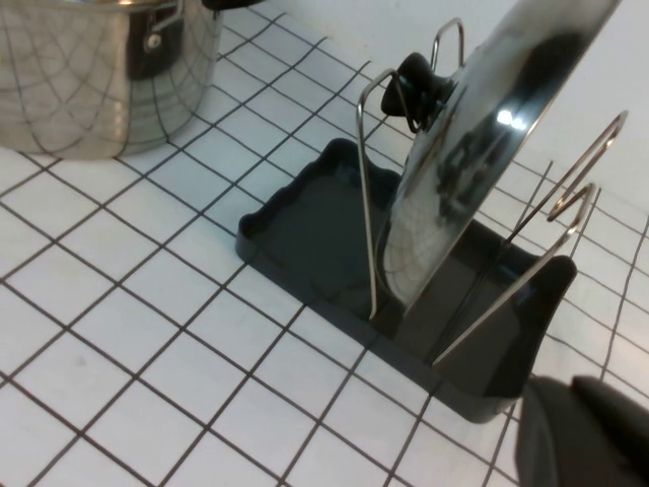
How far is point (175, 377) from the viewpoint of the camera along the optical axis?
1.153 feet

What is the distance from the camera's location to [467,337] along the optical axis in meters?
0.426

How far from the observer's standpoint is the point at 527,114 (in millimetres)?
237

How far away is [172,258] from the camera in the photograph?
40.0 cm

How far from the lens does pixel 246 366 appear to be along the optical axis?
14.45 inches

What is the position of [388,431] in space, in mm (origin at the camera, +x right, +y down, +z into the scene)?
(39, 103, 365)

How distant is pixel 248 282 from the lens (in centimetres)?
40.4

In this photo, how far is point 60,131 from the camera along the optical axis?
40.1 cm

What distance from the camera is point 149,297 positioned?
37.8 centimetres

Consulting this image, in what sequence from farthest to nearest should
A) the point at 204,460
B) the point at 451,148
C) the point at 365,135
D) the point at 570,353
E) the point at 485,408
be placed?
1. the point at 365,135
2. the point at 570,353
3. the point at 485,408
4. the point at 204,460
5. the point at 451,148

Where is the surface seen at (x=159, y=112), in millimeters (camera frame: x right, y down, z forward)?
(-112, -100, 427)

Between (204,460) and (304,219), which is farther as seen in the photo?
(304,219)

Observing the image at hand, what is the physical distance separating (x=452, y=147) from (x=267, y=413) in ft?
0.604

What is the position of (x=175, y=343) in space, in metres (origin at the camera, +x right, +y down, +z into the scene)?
(-0.087, 0.051, 0.364)

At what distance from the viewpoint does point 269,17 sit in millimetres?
607

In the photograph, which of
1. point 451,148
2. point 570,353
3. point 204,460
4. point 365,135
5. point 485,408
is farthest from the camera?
point 365,135

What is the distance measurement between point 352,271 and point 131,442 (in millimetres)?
186

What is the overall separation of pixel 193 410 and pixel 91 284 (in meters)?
0.101

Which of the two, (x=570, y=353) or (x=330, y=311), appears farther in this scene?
(x=570, y=353)

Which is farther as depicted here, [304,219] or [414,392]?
[304,219]

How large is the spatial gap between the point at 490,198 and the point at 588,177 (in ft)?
0.377

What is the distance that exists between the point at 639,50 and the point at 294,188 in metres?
0.300
